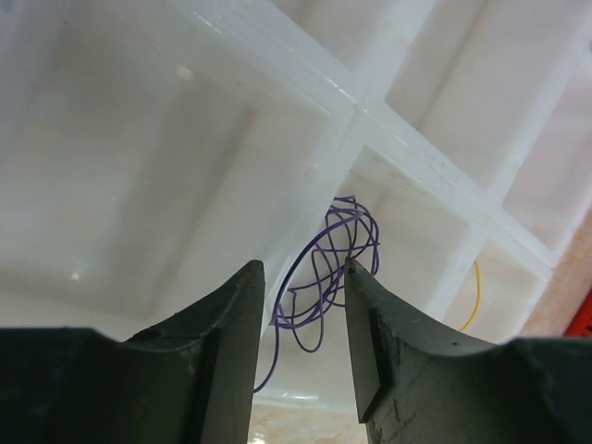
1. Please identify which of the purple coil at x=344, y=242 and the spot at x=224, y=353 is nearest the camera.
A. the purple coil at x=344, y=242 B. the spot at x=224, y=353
B
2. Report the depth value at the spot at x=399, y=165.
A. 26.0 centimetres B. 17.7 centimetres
B
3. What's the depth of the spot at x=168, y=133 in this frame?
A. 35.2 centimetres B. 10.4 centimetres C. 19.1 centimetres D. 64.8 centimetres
C
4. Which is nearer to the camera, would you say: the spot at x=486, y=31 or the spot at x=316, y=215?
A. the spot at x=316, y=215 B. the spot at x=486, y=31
A
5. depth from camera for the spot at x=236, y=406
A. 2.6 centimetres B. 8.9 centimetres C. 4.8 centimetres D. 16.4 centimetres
B
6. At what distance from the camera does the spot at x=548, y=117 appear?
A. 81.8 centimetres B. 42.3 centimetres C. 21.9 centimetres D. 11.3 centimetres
C
